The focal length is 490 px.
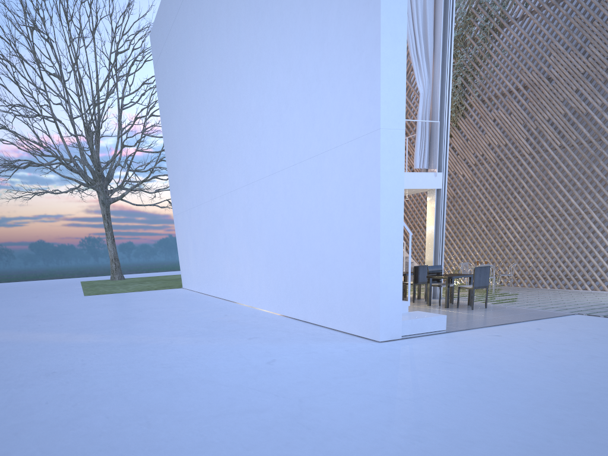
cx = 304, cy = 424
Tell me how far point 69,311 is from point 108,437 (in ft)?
18.9

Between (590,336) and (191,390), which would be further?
(590,336)

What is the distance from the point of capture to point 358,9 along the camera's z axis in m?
3.12

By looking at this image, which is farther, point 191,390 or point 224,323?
point 224,323

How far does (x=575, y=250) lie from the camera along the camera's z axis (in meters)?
6.10

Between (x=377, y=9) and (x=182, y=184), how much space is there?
631cm

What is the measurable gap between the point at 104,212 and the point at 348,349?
13.8 m

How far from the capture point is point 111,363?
344 centimetres

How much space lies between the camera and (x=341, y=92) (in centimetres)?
348

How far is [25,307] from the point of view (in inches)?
308

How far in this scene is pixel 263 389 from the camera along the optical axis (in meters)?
2.59

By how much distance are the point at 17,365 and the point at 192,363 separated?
133 cm

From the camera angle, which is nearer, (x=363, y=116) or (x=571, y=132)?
(x=363, y=116)

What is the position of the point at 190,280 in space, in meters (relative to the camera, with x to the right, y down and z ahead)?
(-2.16, -2.75, 9.33)

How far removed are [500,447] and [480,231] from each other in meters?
6.54

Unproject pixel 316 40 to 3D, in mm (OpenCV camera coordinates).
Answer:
(91, -2876, 3661)

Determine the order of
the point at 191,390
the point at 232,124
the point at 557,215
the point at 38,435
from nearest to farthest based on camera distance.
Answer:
the point at 38,435 → the point at 191,390 → the point at 232,124 → the point at 557,215

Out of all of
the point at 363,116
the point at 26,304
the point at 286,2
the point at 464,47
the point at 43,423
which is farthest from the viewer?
the point at 26,304

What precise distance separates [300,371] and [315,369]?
0.32 ft

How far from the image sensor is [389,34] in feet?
9.83

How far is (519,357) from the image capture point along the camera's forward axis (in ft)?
9.74

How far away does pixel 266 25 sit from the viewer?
4.38 metres

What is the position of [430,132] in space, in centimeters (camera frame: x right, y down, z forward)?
(141, -326, 546)
